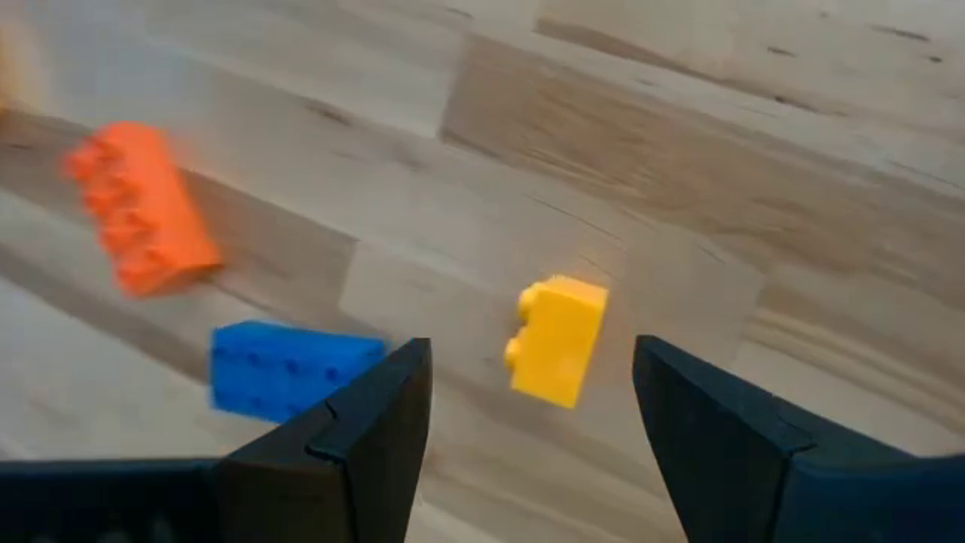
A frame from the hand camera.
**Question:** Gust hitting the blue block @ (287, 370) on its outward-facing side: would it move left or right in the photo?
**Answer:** Right

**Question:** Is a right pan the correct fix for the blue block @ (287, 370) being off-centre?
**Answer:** No

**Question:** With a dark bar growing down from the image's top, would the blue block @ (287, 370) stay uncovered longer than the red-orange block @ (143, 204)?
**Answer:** Yes

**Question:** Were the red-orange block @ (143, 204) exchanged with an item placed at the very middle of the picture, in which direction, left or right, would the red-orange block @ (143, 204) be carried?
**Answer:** Right

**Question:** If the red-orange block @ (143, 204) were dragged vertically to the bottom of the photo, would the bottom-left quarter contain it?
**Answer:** Yes

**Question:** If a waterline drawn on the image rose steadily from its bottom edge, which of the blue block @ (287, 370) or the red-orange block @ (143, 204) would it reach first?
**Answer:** The blue block

